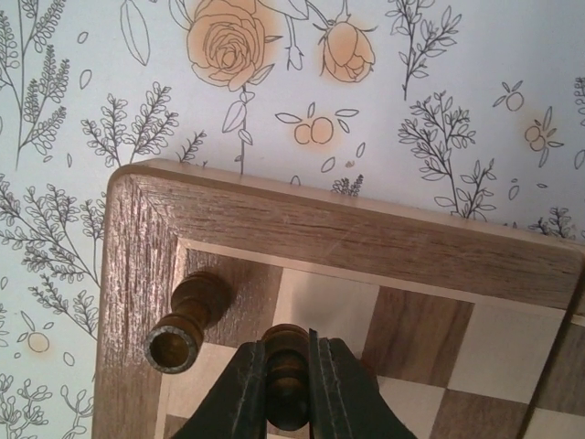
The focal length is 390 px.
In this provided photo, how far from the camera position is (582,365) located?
0.406 ft

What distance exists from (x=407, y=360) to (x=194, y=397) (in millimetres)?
72

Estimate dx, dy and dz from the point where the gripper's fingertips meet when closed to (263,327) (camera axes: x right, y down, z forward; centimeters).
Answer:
(-1.0, 0.0, 3.0)

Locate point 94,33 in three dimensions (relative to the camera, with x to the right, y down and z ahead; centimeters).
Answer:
(-6.6, -6.2, 12.9)

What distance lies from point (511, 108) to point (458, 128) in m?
0.02

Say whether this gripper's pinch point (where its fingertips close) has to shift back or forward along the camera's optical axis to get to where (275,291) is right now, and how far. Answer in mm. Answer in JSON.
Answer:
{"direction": "forward", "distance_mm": 27}

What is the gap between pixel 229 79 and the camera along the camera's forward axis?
0.13 meters

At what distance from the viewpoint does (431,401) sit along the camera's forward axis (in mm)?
129

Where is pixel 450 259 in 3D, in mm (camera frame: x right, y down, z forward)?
(47, 12, 117)

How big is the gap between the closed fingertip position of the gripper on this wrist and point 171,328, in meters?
0.03

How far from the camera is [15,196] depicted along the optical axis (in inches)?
5.63

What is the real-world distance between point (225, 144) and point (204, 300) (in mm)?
55

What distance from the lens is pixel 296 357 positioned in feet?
0.27

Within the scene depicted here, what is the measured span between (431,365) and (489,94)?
0.297 ft

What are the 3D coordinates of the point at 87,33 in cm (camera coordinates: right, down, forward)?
(-6.9, -6.2, 12.9)

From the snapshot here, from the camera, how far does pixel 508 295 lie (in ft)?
0.39

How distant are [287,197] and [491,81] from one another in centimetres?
7.8

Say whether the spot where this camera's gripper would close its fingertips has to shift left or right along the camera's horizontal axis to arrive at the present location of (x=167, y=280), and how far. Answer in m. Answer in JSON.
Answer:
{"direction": "left", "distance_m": 0.040}

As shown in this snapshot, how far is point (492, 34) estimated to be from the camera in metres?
0.13

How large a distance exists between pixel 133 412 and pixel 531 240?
14.3cm

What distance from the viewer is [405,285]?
12.0cm

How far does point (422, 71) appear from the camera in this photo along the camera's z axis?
0.13 m
